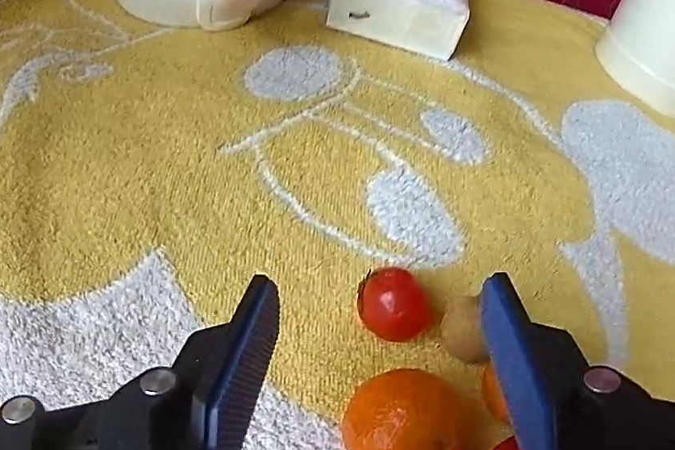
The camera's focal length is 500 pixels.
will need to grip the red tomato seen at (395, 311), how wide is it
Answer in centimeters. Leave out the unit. 2.4
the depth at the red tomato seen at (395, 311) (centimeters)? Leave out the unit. 17.1
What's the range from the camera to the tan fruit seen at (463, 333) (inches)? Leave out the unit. 6.8
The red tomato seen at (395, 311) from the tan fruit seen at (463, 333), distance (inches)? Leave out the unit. 1.1
